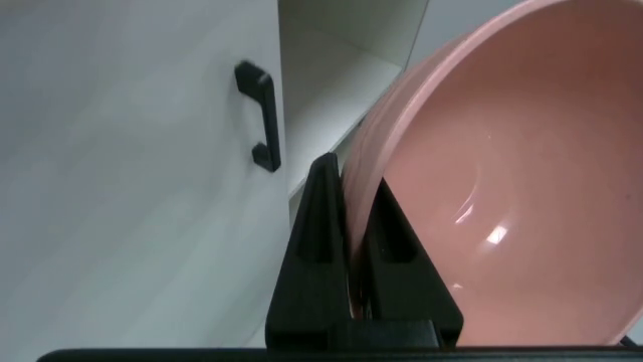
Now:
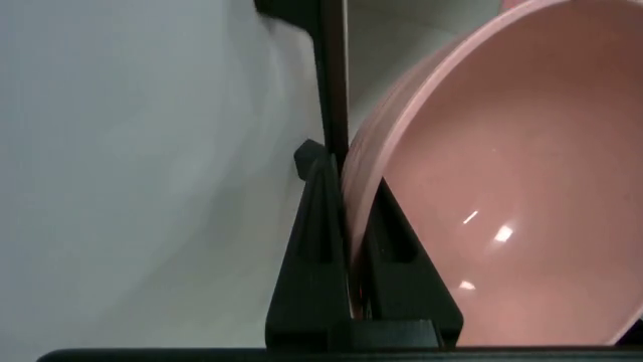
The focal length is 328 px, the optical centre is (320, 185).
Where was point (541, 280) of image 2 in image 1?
hidden
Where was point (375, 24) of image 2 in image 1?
[325, 42]
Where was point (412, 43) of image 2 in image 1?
[353, 61]
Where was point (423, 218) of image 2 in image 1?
hidden
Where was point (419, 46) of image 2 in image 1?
[358, 64]
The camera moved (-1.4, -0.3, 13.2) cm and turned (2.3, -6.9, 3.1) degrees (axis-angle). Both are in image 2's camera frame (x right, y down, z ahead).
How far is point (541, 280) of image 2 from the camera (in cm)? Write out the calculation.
Match in image 1: hidden, so can't triangulate
Depth ≈ 15.5 cm
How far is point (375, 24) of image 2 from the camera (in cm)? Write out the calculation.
Match in image 1: (325, 42)
Lens distortion: small
Corrected for the turn = (325, 42) rotated by (-2.3, 6.9, -3.1) degrees = (357, 55)
Parallax in y = 55 - 24 = 31 px
Pixels from centre = 55 - 185 = -130 px
Depth = (focal length × move down - pixels from centre × move ahead) / parallax = (328 × (-0.3) - (-130) × 13.2) / 31 = (-98.4 - (-1716)) / 31 = 1617.6 / 31 = 52.2 cm
